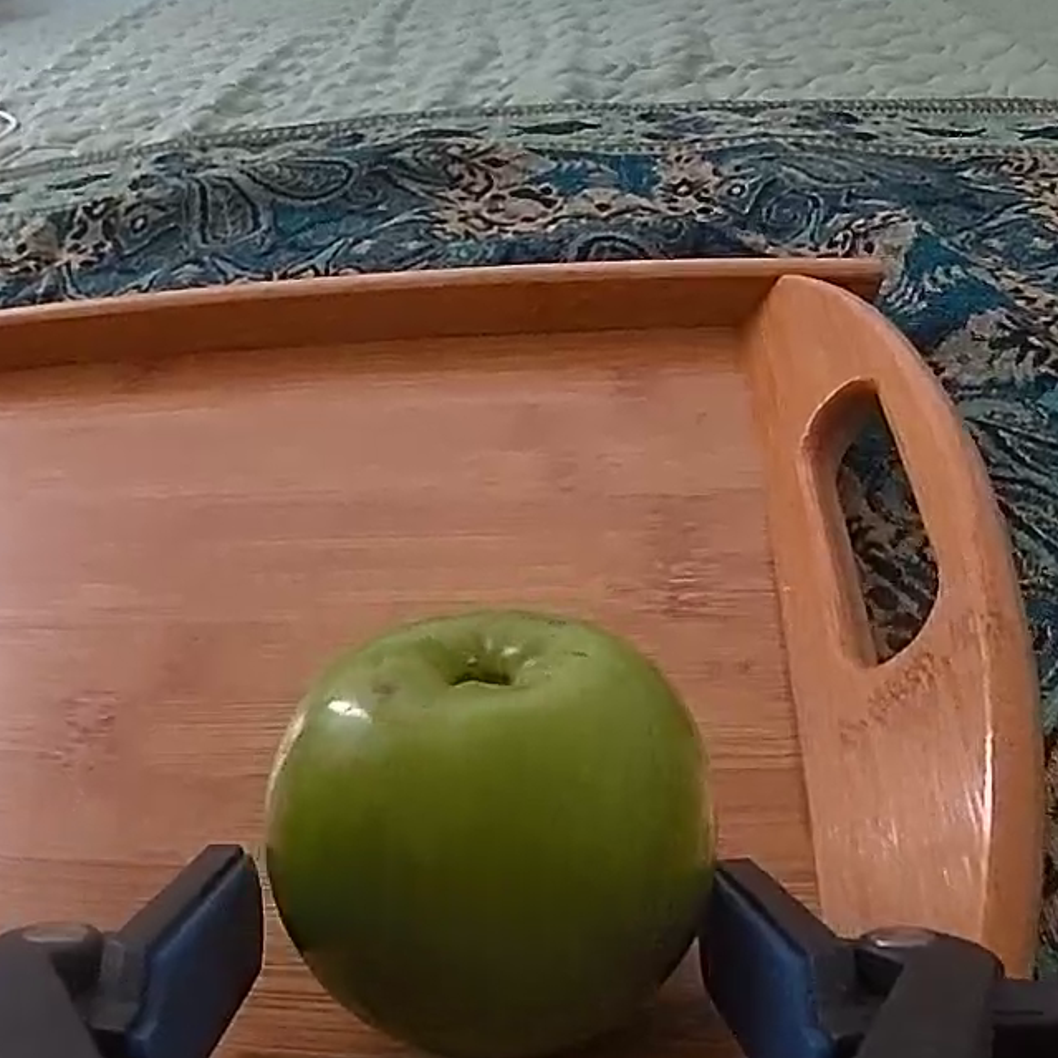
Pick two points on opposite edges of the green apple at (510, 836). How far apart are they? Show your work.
Physical size ≈ 4.7 cm
Endpoints: (267, 836), (712, 836)
Apparent size = 712 − 267 = 445 px
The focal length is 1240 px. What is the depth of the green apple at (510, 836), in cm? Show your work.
Depth = focal length × physical size ÷ apparent size = 1240 × 4.7 ÷ 445 = 13.1 cm
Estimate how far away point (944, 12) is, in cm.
70.5
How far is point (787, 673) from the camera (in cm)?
22.1
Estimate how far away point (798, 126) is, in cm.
50.5
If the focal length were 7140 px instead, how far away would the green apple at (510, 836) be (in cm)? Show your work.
Depth = focal length × physical size ÷ apparent size = 7140 × 4.7 ÷ 445 = 75.4 cm
